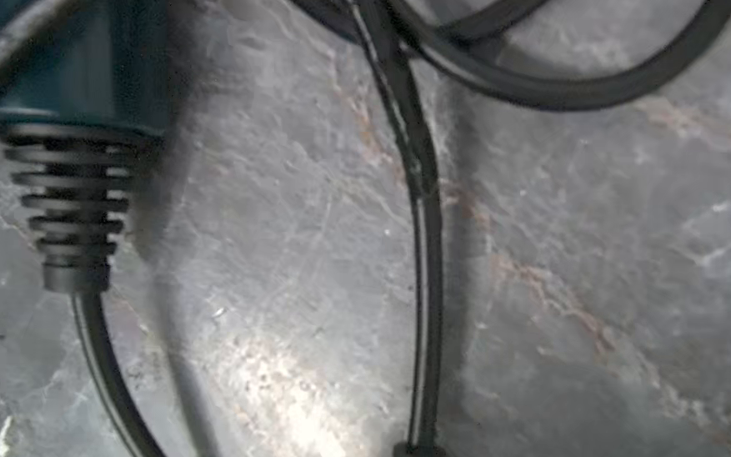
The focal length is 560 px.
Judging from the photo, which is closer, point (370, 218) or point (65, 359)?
point (370, 218)

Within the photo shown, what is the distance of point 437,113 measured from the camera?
0.107 metres

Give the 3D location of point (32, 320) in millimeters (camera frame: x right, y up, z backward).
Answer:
(-77, -21, -139)

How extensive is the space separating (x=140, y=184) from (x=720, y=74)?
116 millimetres

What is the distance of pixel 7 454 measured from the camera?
0.142 metres

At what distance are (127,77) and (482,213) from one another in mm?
68

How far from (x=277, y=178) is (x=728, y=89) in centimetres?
8.4

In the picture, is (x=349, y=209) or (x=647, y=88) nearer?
(x=647, y=88)

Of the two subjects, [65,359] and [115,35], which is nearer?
[115,35]

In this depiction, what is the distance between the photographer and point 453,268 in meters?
0.106

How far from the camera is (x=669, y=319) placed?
9.3cm

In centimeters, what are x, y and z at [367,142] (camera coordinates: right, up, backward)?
(0.1, 1.5, -11.1)

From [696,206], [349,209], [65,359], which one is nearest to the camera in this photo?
[696,206]

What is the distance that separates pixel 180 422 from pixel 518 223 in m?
0.085

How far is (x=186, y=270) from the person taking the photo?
0.411 feet

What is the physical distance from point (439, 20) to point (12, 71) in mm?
73

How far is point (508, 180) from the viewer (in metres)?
0.103

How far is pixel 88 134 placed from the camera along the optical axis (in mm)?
105

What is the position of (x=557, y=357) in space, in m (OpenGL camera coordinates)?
(0.036, -0.022, -0.100)

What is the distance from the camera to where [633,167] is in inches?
3.76

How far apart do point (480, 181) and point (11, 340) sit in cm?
11.7

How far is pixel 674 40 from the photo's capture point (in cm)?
9.1

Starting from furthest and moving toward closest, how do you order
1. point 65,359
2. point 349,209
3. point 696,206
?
point 65,359 > point 349,209 > point 696,206
